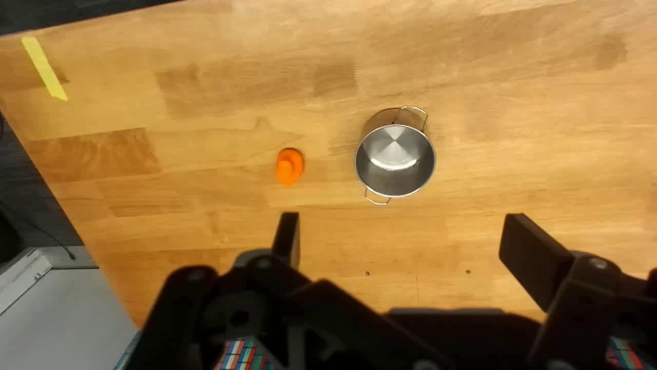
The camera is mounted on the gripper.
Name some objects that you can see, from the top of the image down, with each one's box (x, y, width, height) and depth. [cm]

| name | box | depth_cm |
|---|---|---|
| yellow tape strip | [22, 36, 46, 65] | 50.9 |
| stainless steel pot | [354, 106, 82, 99] | 50.8 |
| small orange object | [276, 148, 28, 38] | 50.6 |

